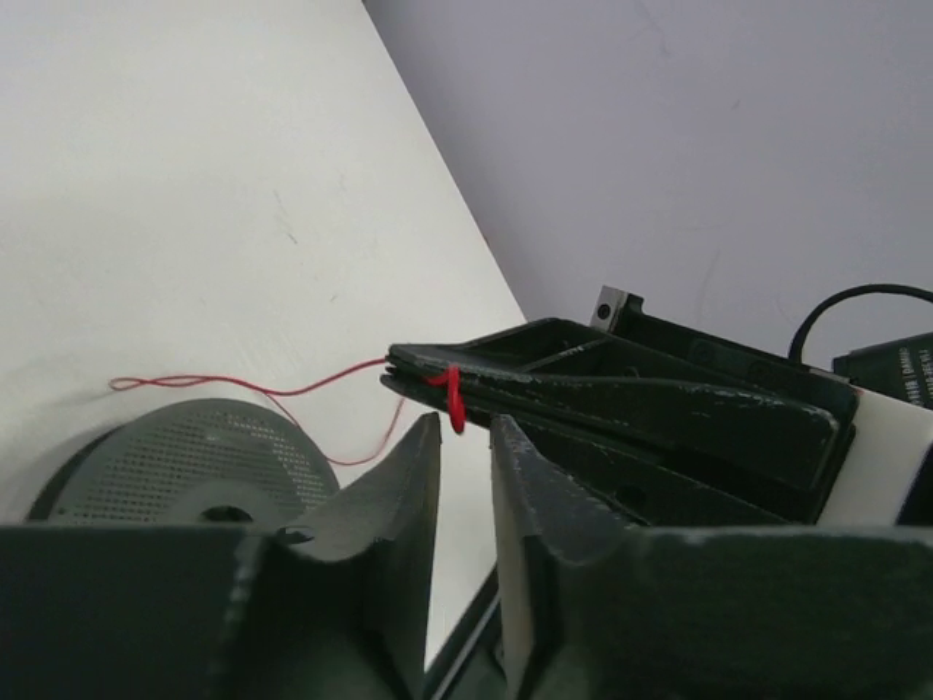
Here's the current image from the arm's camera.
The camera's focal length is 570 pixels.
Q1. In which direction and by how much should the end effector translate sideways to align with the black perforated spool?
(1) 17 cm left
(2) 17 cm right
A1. 1

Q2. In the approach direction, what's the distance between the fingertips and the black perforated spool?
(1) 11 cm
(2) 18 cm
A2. 1

